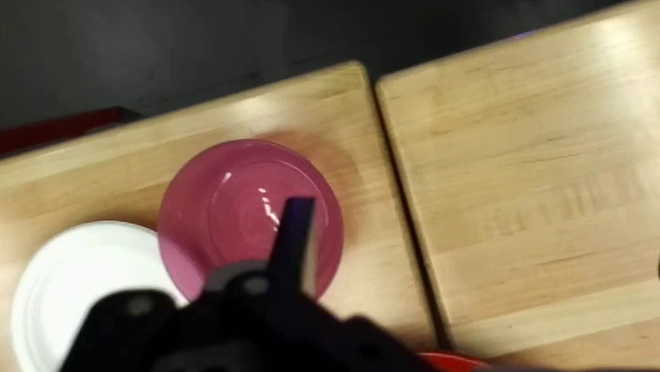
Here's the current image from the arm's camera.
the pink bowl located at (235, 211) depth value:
17.7 inches
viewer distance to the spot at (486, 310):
17.0 inches
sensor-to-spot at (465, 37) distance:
53.6 inches
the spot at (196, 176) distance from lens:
16.5 inches
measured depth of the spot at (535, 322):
16.8 inches
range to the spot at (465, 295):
17.1 inches
